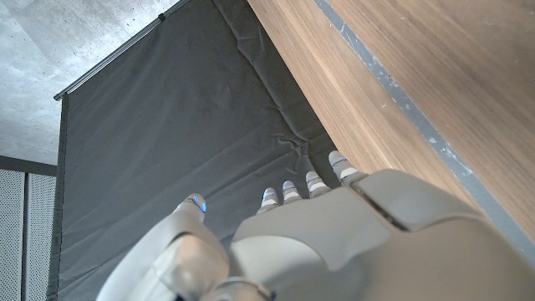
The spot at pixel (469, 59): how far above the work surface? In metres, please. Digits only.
0.000

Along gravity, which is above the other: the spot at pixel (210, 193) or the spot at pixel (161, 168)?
spot at pixel (161, 168)

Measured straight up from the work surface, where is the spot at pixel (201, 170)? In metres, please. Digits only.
0.342

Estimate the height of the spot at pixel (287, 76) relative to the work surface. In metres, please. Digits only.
0.018

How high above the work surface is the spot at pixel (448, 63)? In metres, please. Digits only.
0.000

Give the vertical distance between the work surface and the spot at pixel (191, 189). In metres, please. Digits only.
0.384

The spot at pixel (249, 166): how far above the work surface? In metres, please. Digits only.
0.214

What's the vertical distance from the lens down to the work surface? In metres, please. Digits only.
0.134

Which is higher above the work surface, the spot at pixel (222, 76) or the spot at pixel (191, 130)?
spot at pixel (191, 130)

